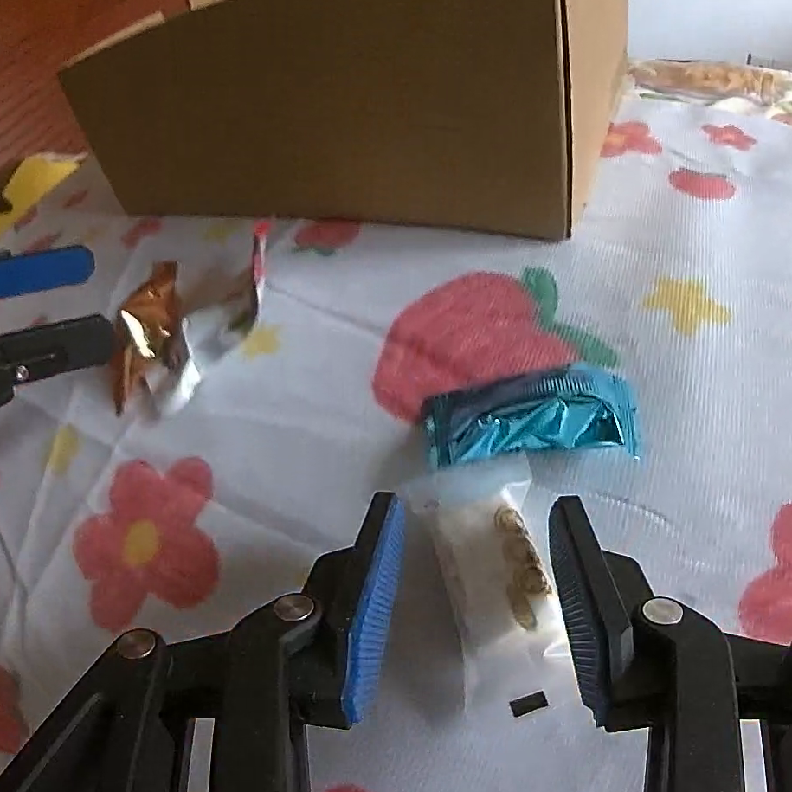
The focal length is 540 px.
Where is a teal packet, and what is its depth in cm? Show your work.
Pixel: (577, 404)
Opposite edges: (527, 374), (532, 451)
Span in the image = √((532 - 527)² + (451 - 374)²) = 77 px
Actual span ≈ 2.2 cm
Distance = focal length × actual span / span in the image = 540 × 2.2 / 77 = 15.4 cm
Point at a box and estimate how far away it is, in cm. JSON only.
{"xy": [443, 76], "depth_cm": 17.4}
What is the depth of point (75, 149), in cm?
70.2
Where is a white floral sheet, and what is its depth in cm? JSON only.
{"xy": [731, 267], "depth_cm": 20.1}
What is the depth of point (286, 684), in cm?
6.3
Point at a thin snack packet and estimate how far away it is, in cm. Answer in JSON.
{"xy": [496, 569], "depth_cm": 12.3}
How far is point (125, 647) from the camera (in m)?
0.063
